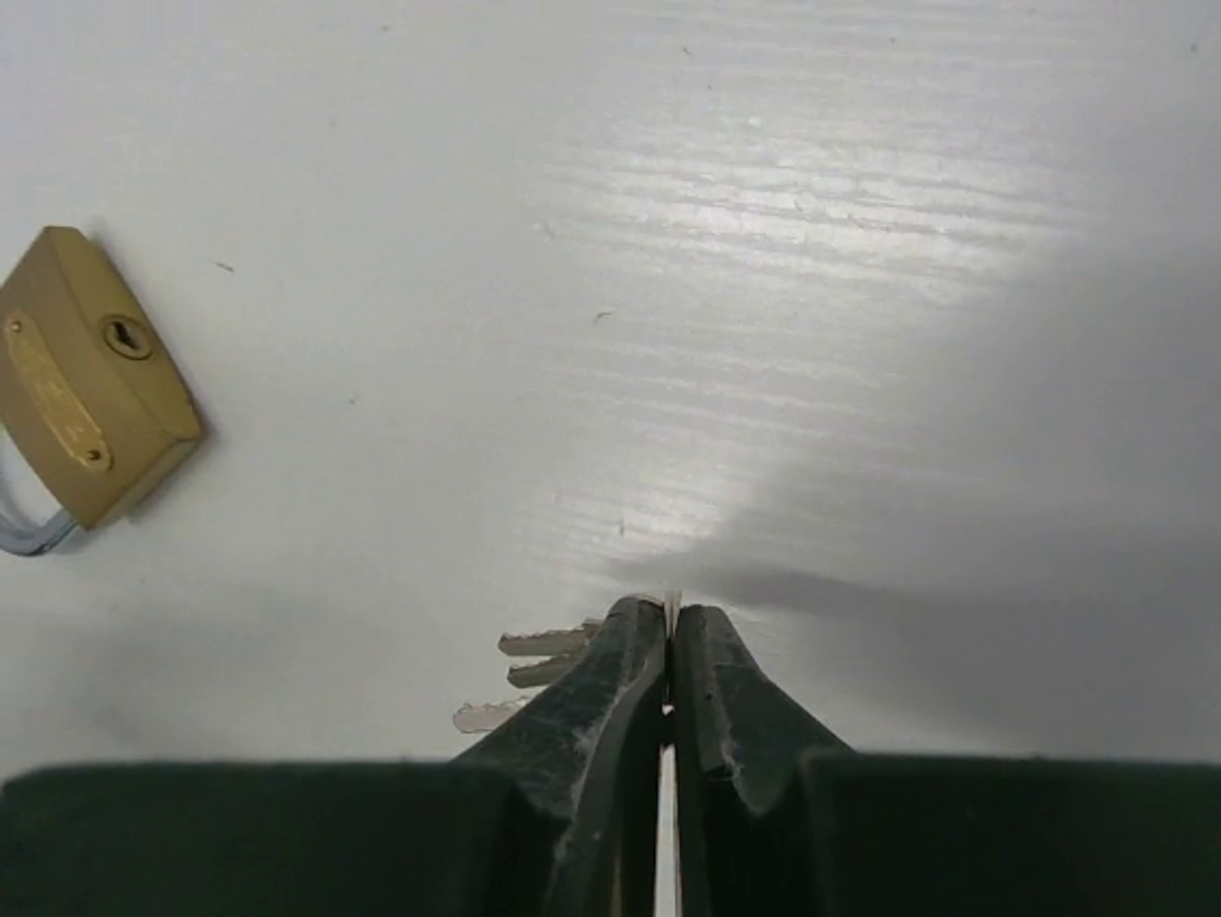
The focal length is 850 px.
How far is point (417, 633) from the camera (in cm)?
21.7
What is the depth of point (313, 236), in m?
0.202
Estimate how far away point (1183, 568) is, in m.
0.150
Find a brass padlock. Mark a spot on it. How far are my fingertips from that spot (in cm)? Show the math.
Where the fingertips would meet: at (670, 617), depth ≈ 14.9 cm
Brass padlock: at (98, 411), depth ≈ 21.9 cm
Ahead = object depth − fingertip depth = 21.9 − 14.9 = 7.0 cm
Right of the fingertips ≈ -15.1 cm
Down from the fingertips ≈ -4.5 cm
Distance = √(ahead² + right² + down²) = √(7.0² + (-15.1)² + (-4.5)²) = 17.2 cm
